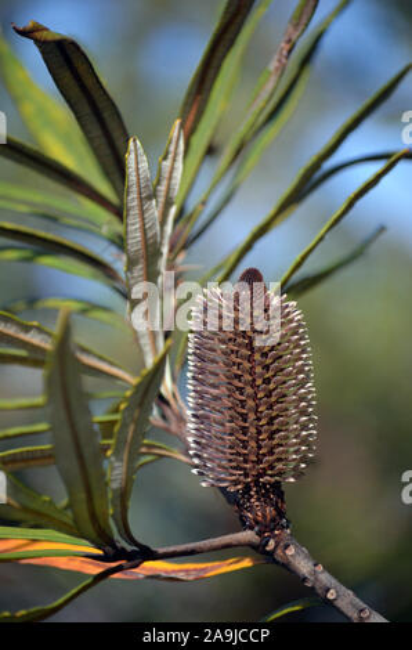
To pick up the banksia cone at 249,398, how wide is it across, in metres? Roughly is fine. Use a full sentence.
Edge to edge, the banksia cone at 249,398 spans 0.07 m.
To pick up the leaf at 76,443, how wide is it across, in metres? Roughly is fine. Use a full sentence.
Edge to edge, the leaf at 76,443 spans 0.02 m.
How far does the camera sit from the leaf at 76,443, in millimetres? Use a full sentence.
The camera is separated from the leaf at 76,443 by 373 mm.
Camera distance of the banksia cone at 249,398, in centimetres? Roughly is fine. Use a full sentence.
In camera coordinates, the banksia cone at 249,398 has a depth of 48 cm.
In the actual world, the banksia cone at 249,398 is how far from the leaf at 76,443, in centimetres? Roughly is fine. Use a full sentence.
Taking depth into account, the banksia cone at 249,398 and the leaf at 76,443 are 14 cm apart.
